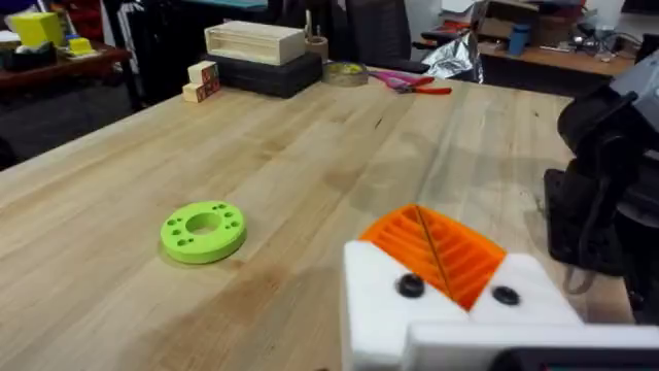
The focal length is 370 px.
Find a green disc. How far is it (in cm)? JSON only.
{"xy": [202, 231], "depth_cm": 42.1}
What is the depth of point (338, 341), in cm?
31.8
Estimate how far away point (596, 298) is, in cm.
36.5
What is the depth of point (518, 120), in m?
0.726
